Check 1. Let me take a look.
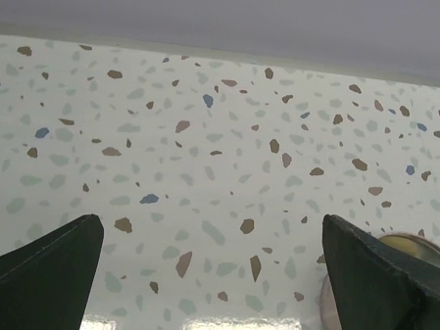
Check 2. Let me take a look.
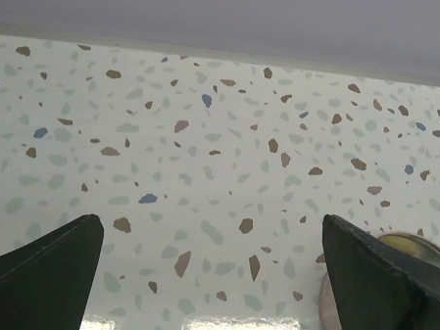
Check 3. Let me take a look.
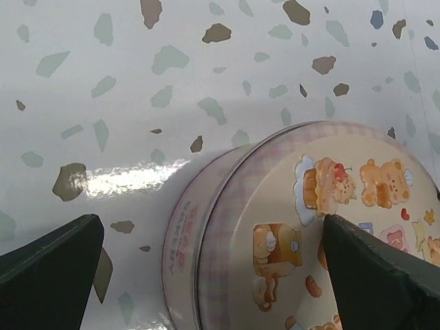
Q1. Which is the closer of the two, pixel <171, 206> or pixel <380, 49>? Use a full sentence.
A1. Comparing pixel <171, 206> with pixel <380, 49>, the nearer to the camera is pixel <171, 206>.

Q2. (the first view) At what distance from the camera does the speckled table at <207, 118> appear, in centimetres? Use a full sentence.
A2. The distance from the camera to the speckled table at <207, 118> is 47.9 centimeters.

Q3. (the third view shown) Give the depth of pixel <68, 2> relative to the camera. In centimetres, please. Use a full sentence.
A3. Pixel <68, 2> has a depth from the camera of 19.2 centimeters.

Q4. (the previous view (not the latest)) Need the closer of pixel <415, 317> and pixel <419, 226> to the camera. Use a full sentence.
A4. Of pixel <415, 317> and pixel <419, 226>, the one in front from the camera's view is pixel <415, 317>.

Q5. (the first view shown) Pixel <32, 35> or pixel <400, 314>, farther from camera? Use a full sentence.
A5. Of pixel <32, 35> and pixel <400, 314>, the camera is farther from pixel <32, 35>.

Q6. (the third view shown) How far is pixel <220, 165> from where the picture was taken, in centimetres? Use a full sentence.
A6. Pixel <220, 165> appears at a camera distance of 19.1 centimeters.

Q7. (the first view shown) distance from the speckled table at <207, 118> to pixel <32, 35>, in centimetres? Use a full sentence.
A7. Measured point to point, the speckled table at <207, 118> and pixel <32, 35> are 25.6 centimeters apart.

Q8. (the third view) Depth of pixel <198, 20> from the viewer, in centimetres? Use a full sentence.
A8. Pixel <198, 20> appears at a camera distance of 21.9 centimeters.

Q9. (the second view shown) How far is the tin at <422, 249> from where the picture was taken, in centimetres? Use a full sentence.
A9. In camera coordinates, the tin at <422, 249> has a depth of 38.5 centimeters.

